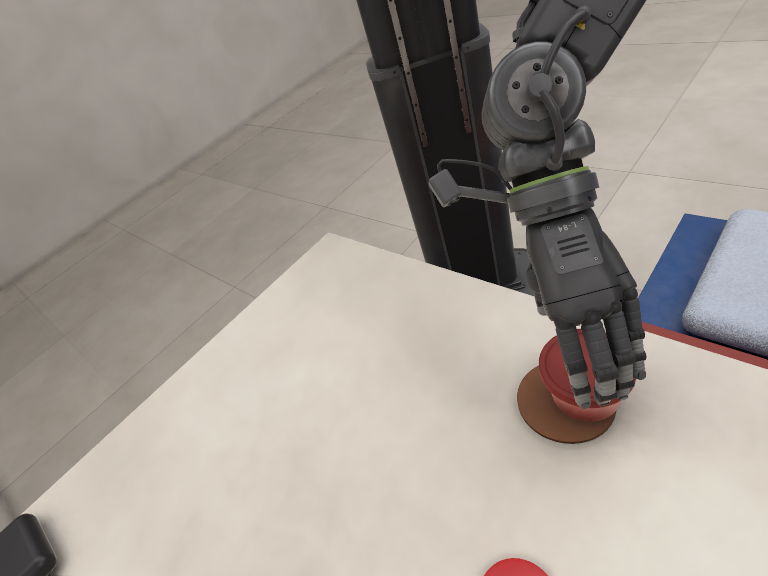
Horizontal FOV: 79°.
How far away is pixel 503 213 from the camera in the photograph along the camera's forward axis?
3.539 feet

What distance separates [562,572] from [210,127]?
349.9 centimetres

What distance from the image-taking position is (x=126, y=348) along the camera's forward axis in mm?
1940

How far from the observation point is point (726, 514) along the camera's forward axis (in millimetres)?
353

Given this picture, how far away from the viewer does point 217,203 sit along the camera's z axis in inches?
104.74

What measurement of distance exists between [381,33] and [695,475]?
2.532ft

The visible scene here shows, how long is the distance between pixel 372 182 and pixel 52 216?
1930mm

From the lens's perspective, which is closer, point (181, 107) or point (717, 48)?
point (717, 48)

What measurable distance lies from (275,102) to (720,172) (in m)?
2.997

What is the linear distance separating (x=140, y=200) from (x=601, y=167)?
2696 mm

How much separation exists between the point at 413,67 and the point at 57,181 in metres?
2.702

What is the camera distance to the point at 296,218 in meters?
2.298

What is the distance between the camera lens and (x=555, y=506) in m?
0.390

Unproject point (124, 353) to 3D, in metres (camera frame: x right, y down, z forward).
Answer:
(-1.070, 0.270, 1.920)

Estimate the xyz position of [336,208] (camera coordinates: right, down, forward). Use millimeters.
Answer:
(-230, -386, 2259)

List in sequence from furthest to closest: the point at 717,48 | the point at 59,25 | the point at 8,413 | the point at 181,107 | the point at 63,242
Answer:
the point at 181,107
the point at 63,242
the point at 59,25
the point at 717,48
the point at 8,413

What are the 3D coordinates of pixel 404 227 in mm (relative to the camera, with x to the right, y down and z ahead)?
(88, -259, 1993)

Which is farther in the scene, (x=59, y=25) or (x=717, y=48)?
(x=59, y=25)

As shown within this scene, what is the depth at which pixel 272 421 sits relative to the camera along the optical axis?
0.534 m

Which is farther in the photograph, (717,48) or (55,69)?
(55,69)

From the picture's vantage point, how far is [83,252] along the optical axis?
106.23 inches

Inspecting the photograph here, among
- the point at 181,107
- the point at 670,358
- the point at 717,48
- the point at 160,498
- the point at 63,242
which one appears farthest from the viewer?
the point at 181,107

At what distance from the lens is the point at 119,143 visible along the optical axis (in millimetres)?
2885
